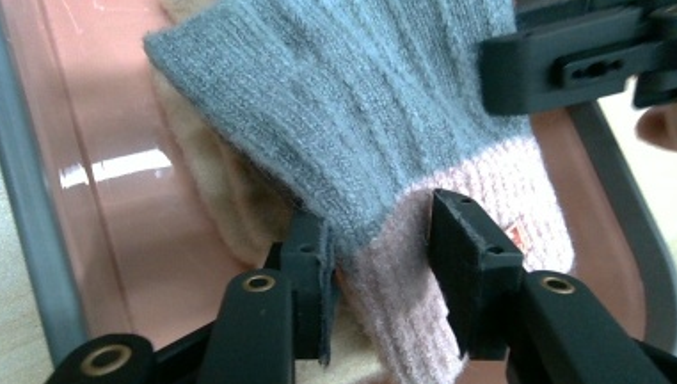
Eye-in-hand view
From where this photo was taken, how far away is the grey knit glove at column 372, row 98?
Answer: It's 0.095 m away.
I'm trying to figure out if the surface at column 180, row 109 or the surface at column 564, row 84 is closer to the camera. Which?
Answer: The surface at column 564, row 84 is closer to the camera.
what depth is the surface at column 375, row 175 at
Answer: 0.091 m from the camera.
